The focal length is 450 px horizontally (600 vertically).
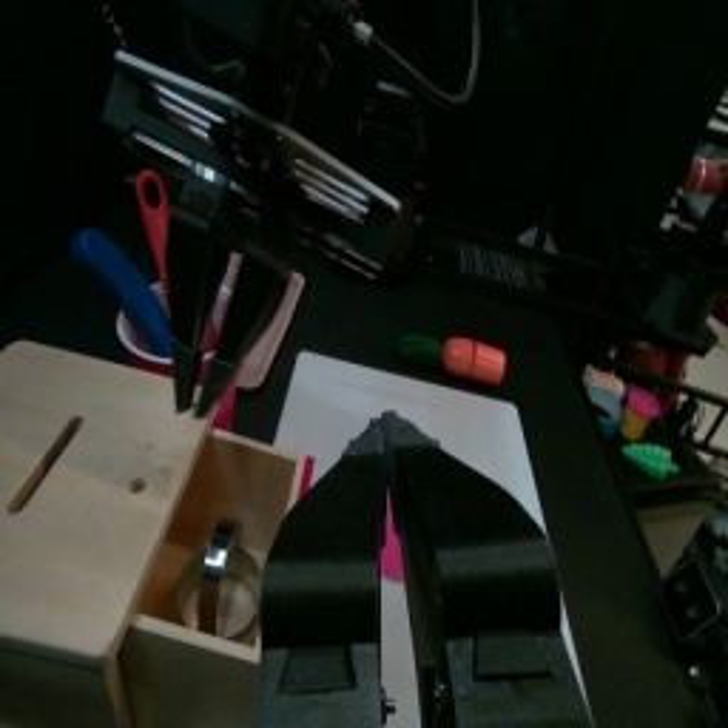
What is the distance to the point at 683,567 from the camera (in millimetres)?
333

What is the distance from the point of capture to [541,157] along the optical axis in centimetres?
64.5

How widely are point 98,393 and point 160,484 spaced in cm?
7.0

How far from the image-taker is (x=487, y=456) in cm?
41.6

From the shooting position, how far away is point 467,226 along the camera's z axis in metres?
0.703

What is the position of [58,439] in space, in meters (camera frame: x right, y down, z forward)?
(-0.167, 0.028, 0.237)

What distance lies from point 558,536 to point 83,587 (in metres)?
0.338

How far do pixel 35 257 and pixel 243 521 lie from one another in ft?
1.334

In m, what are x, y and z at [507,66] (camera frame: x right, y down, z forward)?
(0.189, -0.307, 0.594)

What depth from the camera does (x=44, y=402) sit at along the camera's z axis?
250 millimetres

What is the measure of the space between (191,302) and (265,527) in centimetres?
13.4

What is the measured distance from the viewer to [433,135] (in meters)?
0.634

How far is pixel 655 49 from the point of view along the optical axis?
579 mm

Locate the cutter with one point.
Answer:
(220,573)

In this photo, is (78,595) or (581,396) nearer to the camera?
(78,595)

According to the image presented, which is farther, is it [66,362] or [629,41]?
[629,41]

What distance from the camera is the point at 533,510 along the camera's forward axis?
38.4 centimetres

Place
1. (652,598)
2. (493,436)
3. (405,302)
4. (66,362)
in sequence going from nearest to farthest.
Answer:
(66,362) < (652,598) < (493,436) < (405,302)
